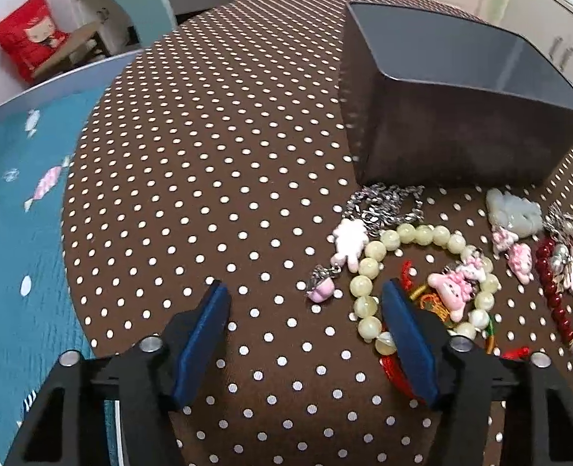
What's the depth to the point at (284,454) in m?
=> 0.096 m
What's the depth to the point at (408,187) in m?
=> 0.151 m
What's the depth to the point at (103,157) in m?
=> 0.175 m
